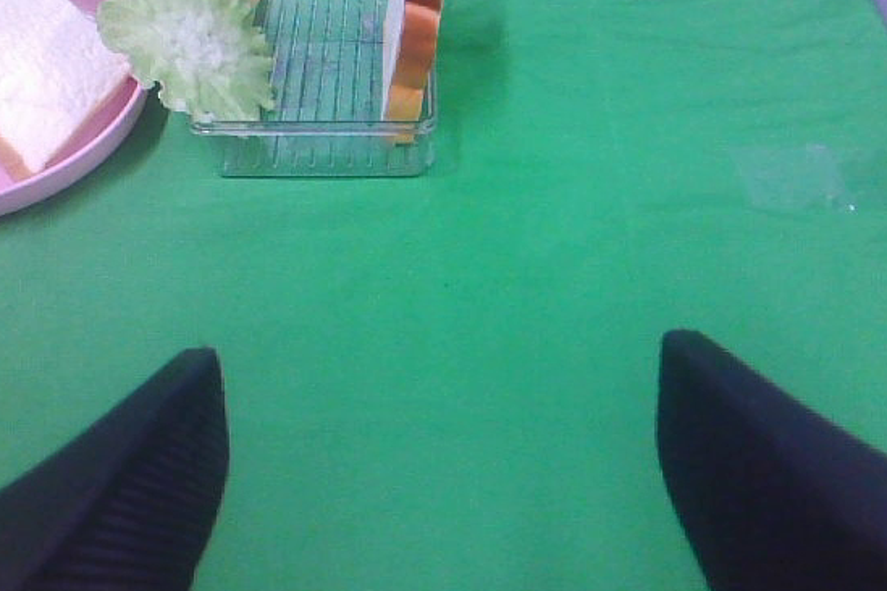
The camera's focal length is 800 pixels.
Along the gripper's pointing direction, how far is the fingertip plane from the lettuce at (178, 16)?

About 350 mm

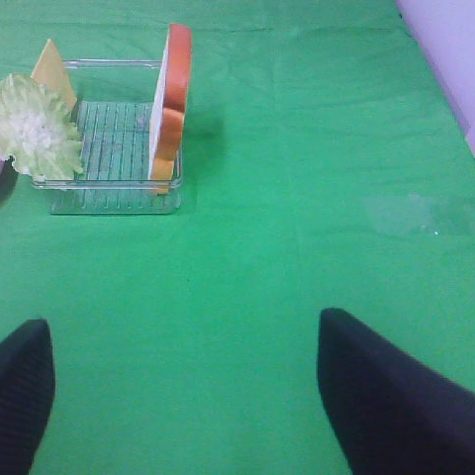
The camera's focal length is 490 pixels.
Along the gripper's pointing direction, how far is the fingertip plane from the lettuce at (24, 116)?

About 350 mm

